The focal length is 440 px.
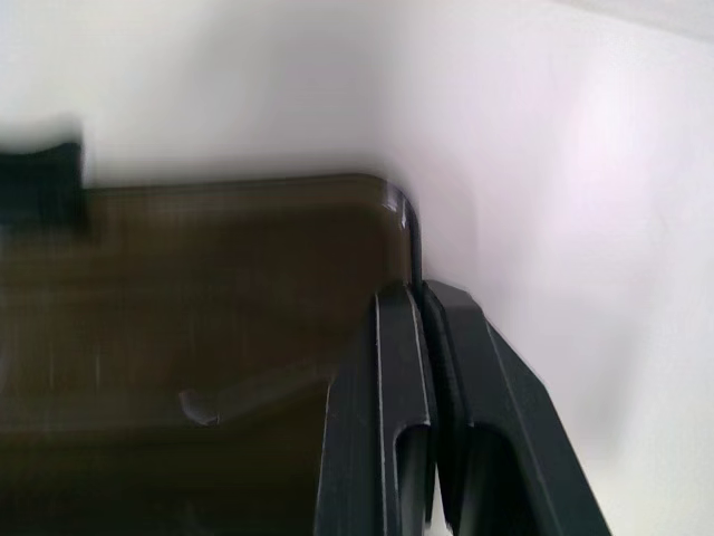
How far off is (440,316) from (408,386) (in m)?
0.017

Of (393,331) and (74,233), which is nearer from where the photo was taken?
(393,331)

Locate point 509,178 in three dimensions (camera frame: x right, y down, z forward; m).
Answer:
(0.037, -0.021, 0.105)

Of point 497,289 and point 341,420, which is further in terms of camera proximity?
point 497,289

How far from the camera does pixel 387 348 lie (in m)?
0.068

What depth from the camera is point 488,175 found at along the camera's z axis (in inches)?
4.14

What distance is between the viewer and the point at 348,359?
68 mm

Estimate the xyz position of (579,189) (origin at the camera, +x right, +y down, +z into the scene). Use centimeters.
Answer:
(5.4, -1.9, 10.5)

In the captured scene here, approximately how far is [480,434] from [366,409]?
15mm

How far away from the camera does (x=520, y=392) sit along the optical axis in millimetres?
62

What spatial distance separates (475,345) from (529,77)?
77 mm

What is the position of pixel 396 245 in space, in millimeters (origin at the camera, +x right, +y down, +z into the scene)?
(11, -5, 107)

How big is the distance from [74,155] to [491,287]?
105 mm

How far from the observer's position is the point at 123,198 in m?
0.105

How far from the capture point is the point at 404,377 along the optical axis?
0.063 metres

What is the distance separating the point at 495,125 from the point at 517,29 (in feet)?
0.088

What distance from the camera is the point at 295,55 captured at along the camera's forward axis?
110 millimetres

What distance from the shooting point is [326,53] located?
0.360ft

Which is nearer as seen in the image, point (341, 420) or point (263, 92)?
point (341, 420)

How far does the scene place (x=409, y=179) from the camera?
4.11 inches

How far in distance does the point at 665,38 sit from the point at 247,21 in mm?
105
